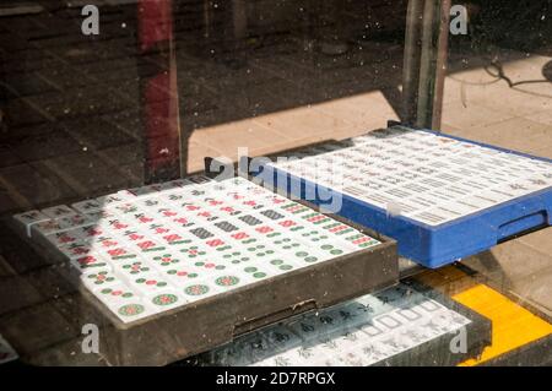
length estimate for the tray handle seen at (274, 316)	0.09 metres
object length the mahjong tile set seen at (187, 240)	0.37 metres
depth to the tray handle seen at (274, 316)	1.23 metres
camera-to-mahjong tile set seen at (187, 240) distance	1.33 metres
